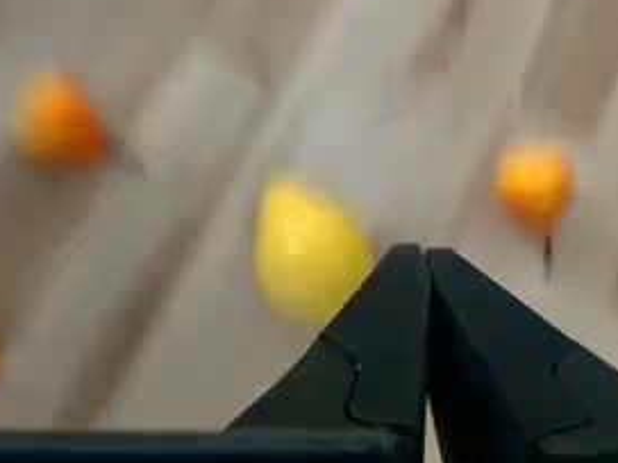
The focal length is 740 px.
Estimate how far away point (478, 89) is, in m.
0.329
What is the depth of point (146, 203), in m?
0.295
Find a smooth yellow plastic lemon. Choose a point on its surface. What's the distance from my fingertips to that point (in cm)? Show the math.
Where the fingertips would meet: at (415, 289), depth ≈ 11.0 cm
Smooth yellow plastic lemon: at (314, 253), depth ≈ 26.5 cm
Ahead = object depth - fingertip depth = 26.5 - 11.0 = 15.5 cm
Right of the fingertips ≈ -2.2 cm
Down from the fingertips ≈ 1.4 cm
Total distance = √(ahead² + right² + down²) = √(15.5² + (-2.2)² + 1.4²) = 15.7 cm
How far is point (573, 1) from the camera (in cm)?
34.8
